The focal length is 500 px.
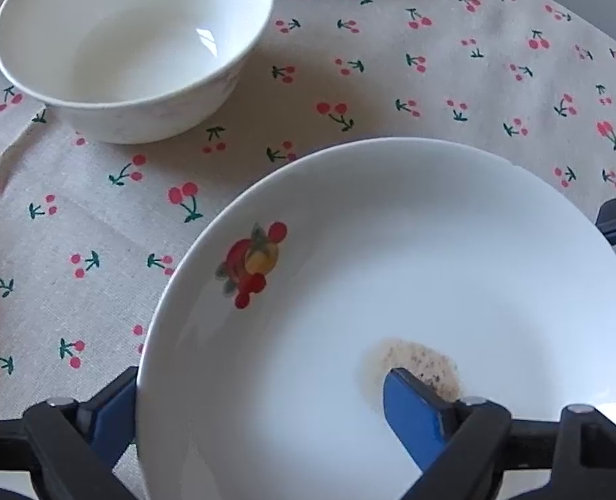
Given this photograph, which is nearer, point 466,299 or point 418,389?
point 418,389

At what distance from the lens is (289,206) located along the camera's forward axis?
0.517 feet

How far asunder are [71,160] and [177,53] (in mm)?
69

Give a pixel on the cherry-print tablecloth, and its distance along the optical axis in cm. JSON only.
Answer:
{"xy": [63, 237], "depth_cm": 18.1}

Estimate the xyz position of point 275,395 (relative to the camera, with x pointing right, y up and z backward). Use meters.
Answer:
(-0.010, -0.046, -0.152)

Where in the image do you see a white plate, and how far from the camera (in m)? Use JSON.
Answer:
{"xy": [409, 277], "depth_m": 0.171}

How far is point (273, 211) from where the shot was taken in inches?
6.12

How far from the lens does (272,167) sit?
0.661 feet

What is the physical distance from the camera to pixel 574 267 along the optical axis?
0.529 ft

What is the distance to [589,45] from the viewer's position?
0.26 metres

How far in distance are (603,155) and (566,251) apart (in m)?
0.10

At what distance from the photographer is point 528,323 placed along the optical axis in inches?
6.63

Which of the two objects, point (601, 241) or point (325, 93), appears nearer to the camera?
point (601, 241)

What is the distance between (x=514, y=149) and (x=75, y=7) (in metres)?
0.21

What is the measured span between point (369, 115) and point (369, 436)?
0.14 metres

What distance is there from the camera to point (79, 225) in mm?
184

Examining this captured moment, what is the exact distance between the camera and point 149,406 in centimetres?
12.7

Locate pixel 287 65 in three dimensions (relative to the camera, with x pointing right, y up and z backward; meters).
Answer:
(-0.009, 0.087, -0.222)

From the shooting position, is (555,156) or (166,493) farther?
(555,156)
